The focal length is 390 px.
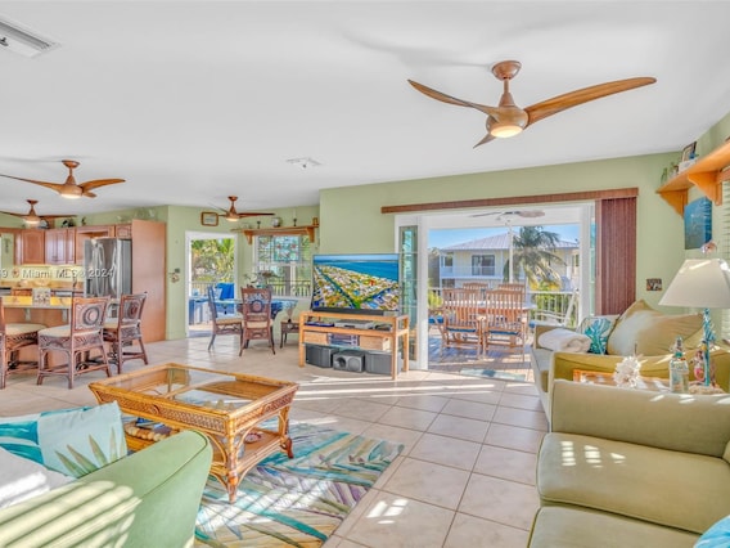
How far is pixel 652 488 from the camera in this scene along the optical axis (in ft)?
4.42

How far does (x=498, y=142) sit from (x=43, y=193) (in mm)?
6079

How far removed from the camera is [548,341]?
3.36 meters

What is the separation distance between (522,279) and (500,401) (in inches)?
220

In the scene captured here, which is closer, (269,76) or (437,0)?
(437,0)

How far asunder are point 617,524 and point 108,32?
2729 millimetres

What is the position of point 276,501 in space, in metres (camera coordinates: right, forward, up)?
(-0.45, 2.03, -1.17)

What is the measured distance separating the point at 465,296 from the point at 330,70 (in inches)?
154

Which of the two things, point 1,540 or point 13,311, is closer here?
point 1,540

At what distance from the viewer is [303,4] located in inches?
63.0

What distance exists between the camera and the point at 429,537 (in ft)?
5.77

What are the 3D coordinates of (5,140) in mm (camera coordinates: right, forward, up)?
(-3019, 3272, 1118)

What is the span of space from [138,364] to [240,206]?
306cm

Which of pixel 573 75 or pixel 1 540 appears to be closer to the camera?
pixel 1 540

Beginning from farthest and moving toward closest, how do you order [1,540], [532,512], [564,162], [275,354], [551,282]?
[551,282] → [275,354] → [564,162] → [532,512] → [1,540]

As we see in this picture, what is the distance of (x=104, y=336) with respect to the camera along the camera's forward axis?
4.55 metres

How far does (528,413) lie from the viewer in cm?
329

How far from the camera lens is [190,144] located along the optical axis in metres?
3.46

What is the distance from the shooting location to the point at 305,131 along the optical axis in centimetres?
315

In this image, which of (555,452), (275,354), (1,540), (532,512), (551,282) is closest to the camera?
(1,540)

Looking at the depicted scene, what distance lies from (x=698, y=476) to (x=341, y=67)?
2358 mm

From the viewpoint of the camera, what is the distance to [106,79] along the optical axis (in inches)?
87.8

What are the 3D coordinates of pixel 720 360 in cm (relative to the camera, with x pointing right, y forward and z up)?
(202, 227, -49)
